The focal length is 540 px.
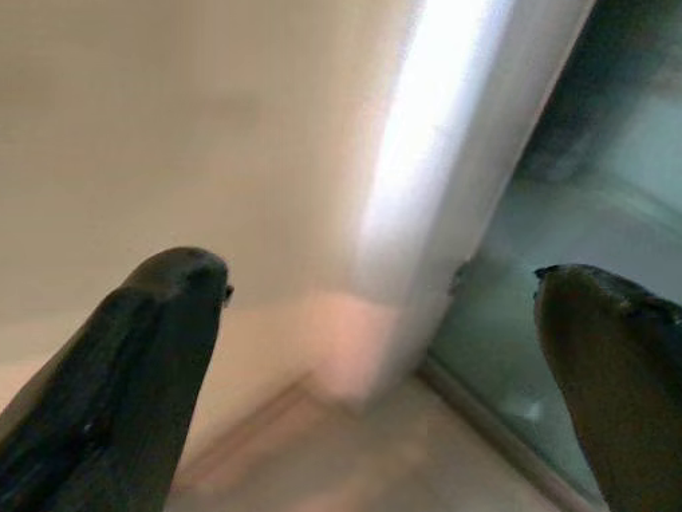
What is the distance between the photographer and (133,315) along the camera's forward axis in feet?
0.23

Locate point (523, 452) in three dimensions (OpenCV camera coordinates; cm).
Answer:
(27.9, 29.9, 84.9)

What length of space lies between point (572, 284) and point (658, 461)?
0.03m

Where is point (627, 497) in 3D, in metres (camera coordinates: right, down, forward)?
(0.040, 0.033, 0.077)

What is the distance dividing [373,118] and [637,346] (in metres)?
0.45

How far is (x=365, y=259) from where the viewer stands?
69.1cm

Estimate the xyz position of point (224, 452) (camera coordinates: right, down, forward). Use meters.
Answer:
(-0.184, 0.309, 0.881)

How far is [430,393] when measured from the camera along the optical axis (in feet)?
3.09

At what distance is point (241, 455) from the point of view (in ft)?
2.87

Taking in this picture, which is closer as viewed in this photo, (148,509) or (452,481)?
(148,509)

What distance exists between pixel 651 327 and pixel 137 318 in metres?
0.07

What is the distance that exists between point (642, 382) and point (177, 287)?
6.5 cm

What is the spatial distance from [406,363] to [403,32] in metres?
0.60

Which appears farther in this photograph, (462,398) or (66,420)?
(462,398)

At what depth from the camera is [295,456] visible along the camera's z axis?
875 millimetres

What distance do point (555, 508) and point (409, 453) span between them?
0.23 metres

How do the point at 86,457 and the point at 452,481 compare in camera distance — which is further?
the point at 452,481

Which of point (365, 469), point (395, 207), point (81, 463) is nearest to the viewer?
point (81, 463)

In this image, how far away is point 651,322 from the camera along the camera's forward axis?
0.07m

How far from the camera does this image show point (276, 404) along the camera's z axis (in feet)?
3.03

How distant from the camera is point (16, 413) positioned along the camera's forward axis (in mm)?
61

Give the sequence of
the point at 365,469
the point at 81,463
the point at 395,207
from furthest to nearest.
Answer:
the point at 365,469 > the point at 395,207 > the point at 81,463

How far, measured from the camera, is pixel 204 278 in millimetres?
89
